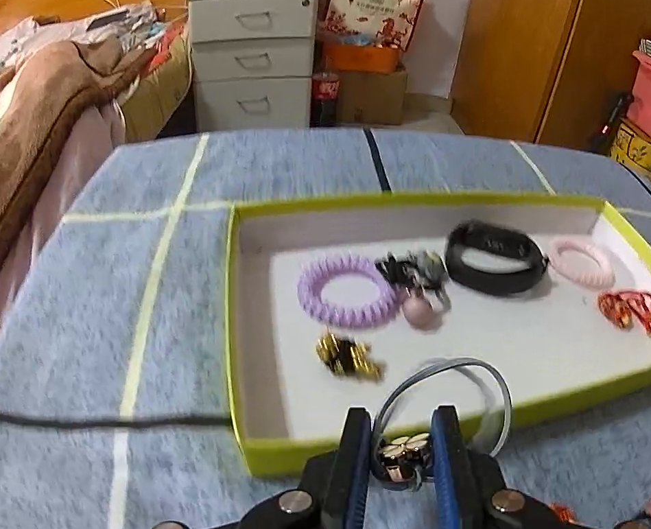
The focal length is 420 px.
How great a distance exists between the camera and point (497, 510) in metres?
0.07

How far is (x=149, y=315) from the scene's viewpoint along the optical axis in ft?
0.72

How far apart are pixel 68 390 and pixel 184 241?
4.83 inches

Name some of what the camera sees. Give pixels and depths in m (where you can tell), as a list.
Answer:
- black wristband [495, 258]: 0.263 m
- black cable [97, 422]
- purple coil band [346, 292]
- metal charm [406, 453]: 0.115 m

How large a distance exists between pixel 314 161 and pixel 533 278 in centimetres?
20.1

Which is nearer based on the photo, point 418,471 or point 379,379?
point 418,471

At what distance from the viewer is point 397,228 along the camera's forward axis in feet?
0.88

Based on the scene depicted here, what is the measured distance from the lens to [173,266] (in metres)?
0.25

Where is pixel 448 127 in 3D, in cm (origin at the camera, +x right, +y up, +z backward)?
(49.5, 58.9, -166.3)

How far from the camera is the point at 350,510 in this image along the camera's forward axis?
74 mm

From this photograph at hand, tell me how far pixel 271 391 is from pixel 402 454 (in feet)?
0.28

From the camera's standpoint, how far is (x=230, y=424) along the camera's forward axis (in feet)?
0.57

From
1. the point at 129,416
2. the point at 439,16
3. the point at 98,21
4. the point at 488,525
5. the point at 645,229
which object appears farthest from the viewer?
the point at 439,16

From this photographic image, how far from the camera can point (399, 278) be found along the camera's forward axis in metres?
0.22

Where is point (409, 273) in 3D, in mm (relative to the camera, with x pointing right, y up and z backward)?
(47, -5, -235)

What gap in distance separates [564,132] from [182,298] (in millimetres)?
1134

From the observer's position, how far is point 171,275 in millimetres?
245

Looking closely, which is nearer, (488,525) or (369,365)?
(488,525)
